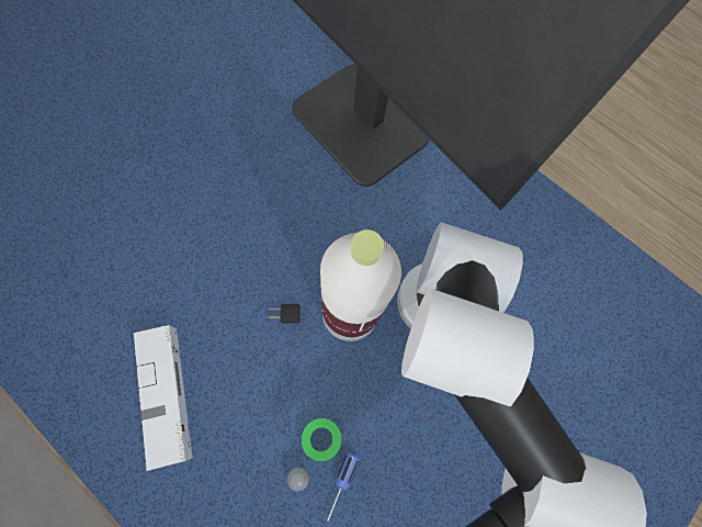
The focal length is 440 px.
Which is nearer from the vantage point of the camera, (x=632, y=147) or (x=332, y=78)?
(x=332, y=78)

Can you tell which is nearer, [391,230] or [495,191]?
[495,191]

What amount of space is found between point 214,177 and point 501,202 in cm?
47.3

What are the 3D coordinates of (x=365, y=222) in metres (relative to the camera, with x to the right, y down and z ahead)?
(0.025, -0.070, 0.746)

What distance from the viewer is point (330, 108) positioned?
0.801 meters

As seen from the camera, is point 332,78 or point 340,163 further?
point 332,78

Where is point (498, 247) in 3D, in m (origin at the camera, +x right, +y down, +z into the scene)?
(0.172, -0.019, 0.511)

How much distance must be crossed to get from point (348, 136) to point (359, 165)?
0.198ft

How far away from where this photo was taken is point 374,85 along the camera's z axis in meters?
0.695

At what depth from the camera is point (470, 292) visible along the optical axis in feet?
1.481

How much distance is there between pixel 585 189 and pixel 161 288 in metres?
1.422

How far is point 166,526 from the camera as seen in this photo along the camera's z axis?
593 millimetres

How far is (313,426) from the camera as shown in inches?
24.56

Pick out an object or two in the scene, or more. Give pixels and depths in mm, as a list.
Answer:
- plug [289, 313]: 675 mm
- screwdriver [346, 474]: 606 mm
- box [161, 397]: 610 mm

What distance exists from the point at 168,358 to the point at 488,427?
445 millimetres

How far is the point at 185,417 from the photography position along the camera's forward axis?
62.8cm

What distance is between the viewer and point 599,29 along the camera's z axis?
0.356 metres

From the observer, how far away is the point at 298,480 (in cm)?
59.2
